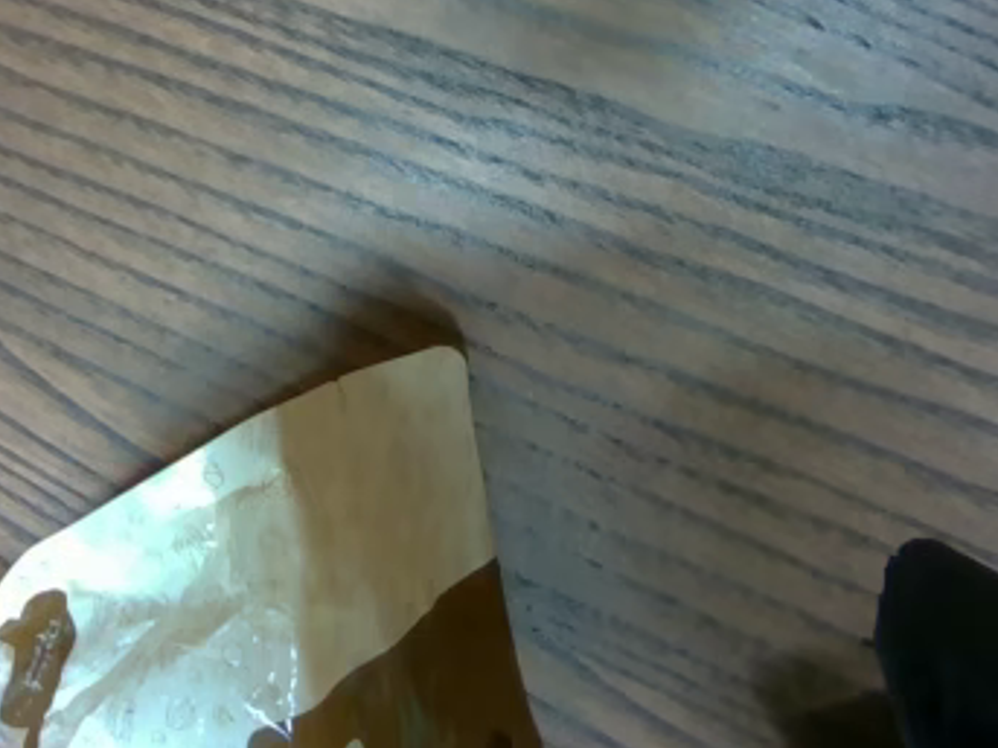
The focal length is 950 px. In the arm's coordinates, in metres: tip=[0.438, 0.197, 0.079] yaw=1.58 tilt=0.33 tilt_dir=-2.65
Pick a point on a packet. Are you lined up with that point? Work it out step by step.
Packet: at (280, 615)
Spot straight below the gripper: (502, 366)
Error right in the image: about -0.028 m
Error up in the image: about -0.027 m
Image right, in the arm's axes = (cos(yaw), sin(yaw)) = (cos(1.58), sin(1.58)) = (-0.009, 1.000)
Image up, in the arm's axes = (-sin(yaw), cos(yaw)) = (-1.000, -0.009)
Move = error right * image right + error up * image up = -0.028 * (-0.009, 1.000) + (-0.027) * (-1.000, -0.009) = (0.027, -0.028) m
Goal = tip + move = (0.438, 0.197) + (0.027, -0.028) = (0.465, 0.169) m
Length of the move = sqrt(0.027^2 + (-0.028)^2) = 0.039 m
Lined up (within 0.02 m)? 0.039 >= 0.02, so no
